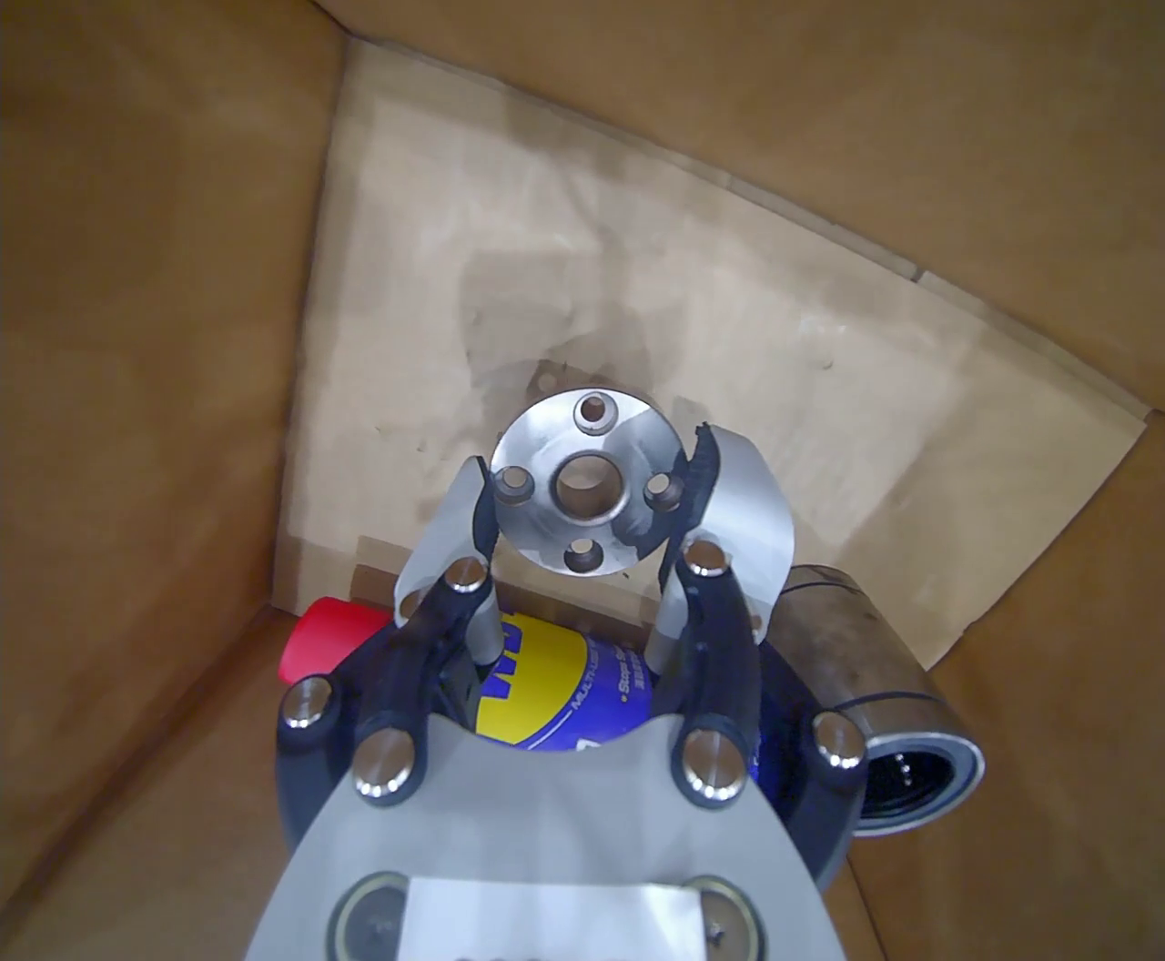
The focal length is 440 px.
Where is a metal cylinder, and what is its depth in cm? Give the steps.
Location: (826, 629)
Edge pixels: (815, 565), (931, 819)
Size in the image = √((931 - 815)² + (819 - 565)²) = 279 px
Real size ≈ 8.2 cm
Depth = focal length × real size / size in the image = 440 × 8.2 / 279 = 12.9 cm
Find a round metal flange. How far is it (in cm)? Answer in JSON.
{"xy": [580, 491], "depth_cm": 12.5}
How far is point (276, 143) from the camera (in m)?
0.103
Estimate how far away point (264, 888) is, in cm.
11.6
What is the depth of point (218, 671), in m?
0.164
